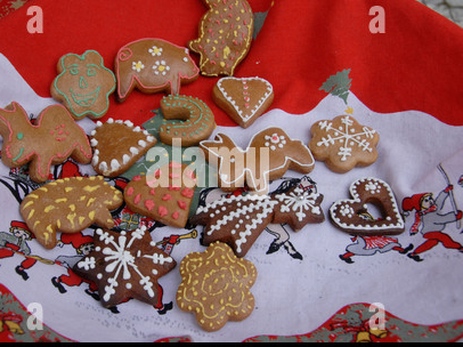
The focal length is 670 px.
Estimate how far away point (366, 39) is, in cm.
60.4
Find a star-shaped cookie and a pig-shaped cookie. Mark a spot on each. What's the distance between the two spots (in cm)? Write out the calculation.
Star-shaped cookie: pixel (126, 266), depth: about 49.6 cm
Pig-shaped cookie: pixel (153, 67), depth: about 59.8 cm
Offset across the image: about 16.4 cm
Depth offset = 59.8 - 49.6 = 10.2 cm
Straight-line distance = sqrt(offset across the image^2 + depth offset^2) = sqrt(16.4^2 + 10.2^2) = 19.3 cm
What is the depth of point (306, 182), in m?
0.563
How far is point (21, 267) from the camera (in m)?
0.475
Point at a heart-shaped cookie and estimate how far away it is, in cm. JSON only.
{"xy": [360, 210], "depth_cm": 54.1}
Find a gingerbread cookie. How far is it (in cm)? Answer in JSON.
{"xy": [256, 216], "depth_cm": 51.9}
